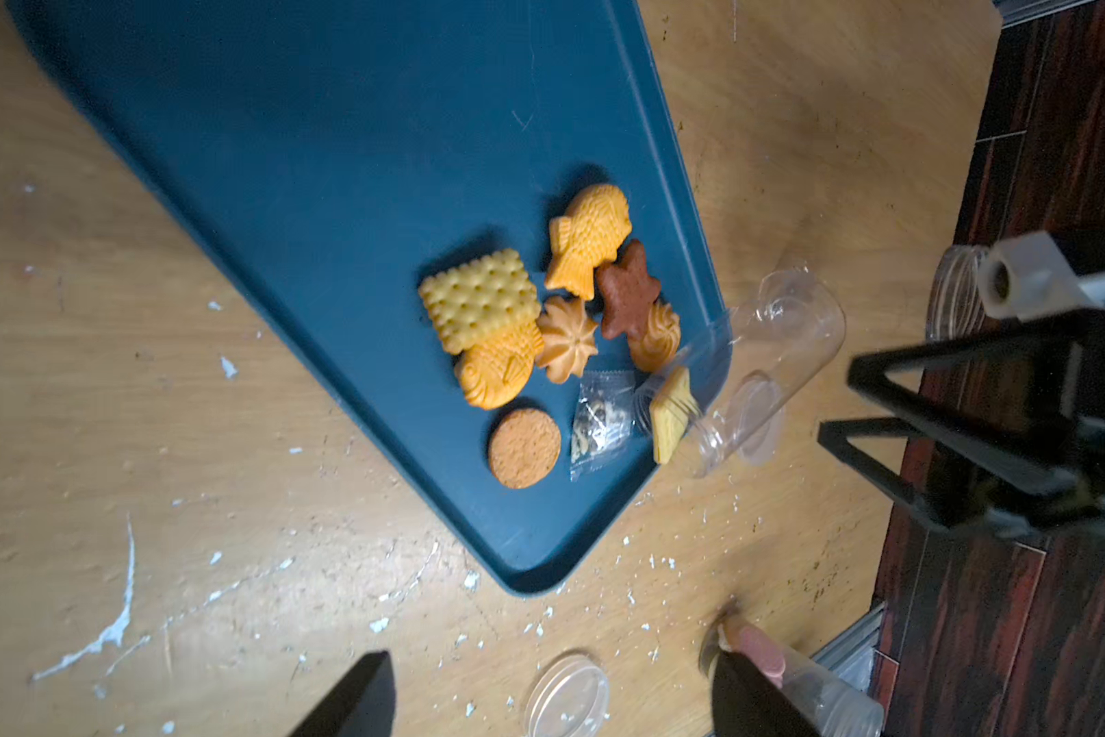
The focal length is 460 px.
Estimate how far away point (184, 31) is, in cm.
14.6
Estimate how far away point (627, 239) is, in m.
0.265
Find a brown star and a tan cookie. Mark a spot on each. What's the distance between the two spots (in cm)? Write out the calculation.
Brown star: at (627, 286), depth ≈ 25.0 cm
Tan cookie: at (526, 438), depth ≈ 24.5 cm
Difference in the image plane ≈ 9.4 cm
Depth difference = 25.0 − 24.5 = 0.5 cm
Distance = √(difference in the image plane² + depth difference²) = √(9.4² + 0.5²) = 9.4 cm
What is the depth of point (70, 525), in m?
0.155
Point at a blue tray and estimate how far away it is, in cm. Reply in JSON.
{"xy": [358, 144], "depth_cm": 18.0}
